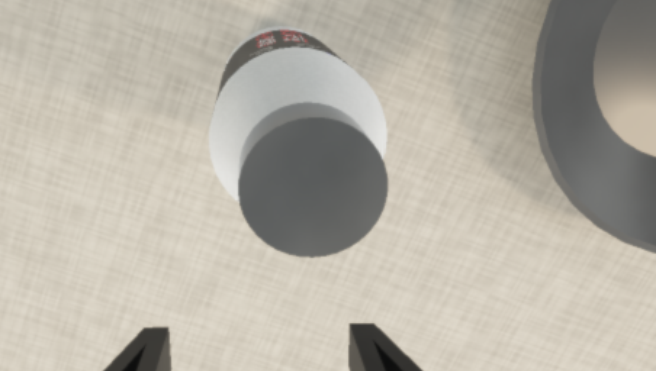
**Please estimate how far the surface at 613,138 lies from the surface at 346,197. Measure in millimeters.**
163 mm

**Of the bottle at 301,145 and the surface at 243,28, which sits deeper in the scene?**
The surface at 243,28

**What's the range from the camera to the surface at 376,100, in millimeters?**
138 mm

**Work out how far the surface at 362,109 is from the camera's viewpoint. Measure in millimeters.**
128 mm

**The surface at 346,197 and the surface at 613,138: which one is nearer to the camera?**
The surface at 346,197

